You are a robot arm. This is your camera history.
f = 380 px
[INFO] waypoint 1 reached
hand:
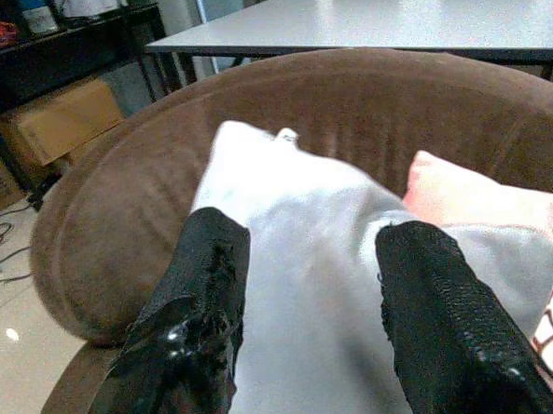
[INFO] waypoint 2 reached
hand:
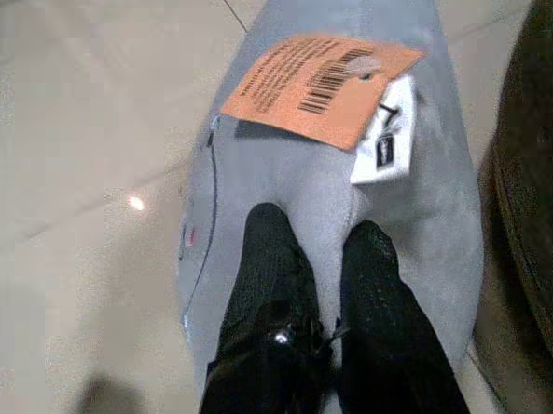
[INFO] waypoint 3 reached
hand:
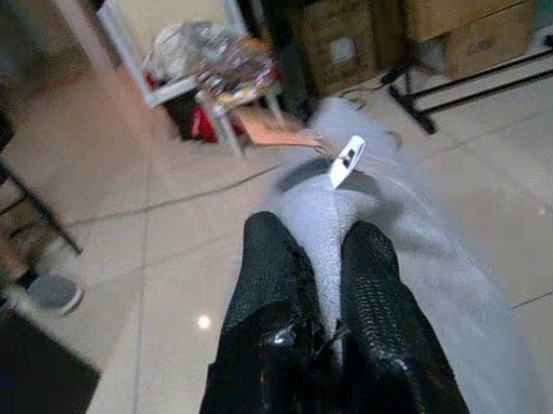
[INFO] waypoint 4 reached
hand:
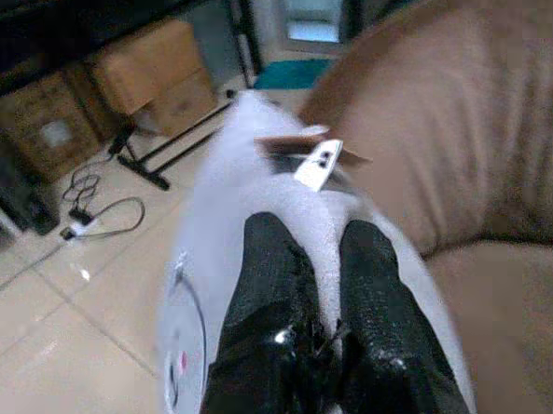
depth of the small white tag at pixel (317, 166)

It's roughly 11.0 cm from the lens.

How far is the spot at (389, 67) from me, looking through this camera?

Roughly 47.0 cm.

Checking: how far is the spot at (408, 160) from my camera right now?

Around 48.8 cm.

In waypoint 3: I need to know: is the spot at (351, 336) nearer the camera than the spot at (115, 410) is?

yes

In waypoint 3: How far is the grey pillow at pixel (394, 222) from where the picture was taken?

It's about 10.9 cm away.

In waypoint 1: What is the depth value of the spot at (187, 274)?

It's roughly 6.8 cm from the lens.

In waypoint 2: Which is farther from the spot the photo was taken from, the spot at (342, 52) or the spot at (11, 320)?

The spot at (11, 320) is farther.

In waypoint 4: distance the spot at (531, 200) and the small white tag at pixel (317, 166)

Straight line: 53.8 cm.

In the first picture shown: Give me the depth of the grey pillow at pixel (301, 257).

Somewhere near 17.2 cm.

